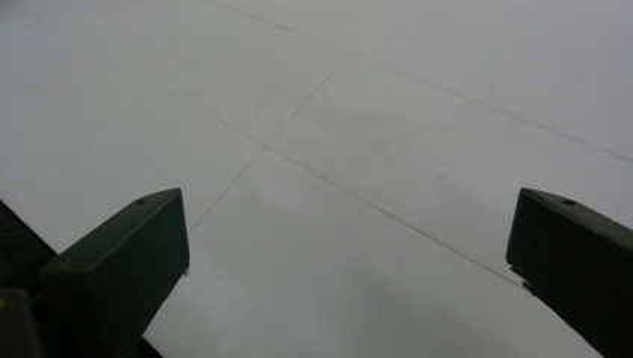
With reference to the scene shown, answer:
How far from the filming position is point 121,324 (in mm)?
62

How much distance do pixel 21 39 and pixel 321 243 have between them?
11.64 inches

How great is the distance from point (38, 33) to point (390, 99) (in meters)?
0.286

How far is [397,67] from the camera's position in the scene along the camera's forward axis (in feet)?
0.705

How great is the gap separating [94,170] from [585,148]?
279 millimetres

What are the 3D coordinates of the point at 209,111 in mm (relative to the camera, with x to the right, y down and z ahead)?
(-68, -43, 208)

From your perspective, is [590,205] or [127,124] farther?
[127,124]

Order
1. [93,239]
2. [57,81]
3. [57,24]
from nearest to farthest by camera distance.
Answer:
1. [93,239]
2. [57,81]
3. [57,24]

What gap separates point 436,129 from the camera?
0.619ft

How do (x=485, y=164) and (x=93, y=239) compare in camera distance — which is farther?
(x=485, y=164)

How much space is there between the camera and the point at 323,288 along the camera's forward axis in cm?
15.0

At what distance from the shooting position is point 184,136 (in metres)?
0.200

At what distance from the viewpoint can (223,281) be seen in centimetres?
15.5

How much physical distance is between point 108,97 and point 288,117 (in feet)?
0.420

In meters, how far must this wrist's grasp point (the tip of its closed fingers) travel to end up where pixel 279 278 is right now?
0.064

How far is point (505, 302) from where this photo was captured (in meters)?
0.140

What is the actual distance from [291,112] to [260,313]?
118mm

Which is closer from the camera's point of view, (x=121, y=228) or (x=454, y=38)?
(x=121, y=228)

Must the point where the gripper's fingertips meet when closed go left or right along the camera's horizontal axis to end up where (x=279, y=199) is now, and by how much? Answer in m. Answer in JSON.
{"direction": "left", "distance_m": 0.028}

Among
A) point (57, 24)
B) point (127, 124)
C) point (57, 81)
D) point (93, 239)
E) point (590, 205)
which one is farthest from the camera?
point (57, 24)

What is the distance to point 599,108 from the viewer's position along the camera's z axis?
0.614 ft

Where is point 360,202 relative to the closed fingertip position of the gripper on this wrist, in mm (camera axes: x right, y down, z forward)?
(14, 6, 58)

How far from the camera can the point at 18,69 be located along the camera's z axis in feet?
0.791

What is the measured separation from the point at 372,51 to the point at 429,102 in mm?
57

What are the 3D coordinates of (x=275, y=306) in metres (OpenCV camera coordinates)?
(-0.018, 0.058, 0.148)

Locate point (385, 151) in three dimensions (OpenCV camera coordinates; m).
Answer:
(0.040, -0.015, 0.184)

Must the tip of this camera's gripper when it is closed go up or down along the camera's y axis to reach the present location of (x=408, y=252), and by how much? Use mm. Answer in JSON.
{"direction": "down", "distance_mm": 29}
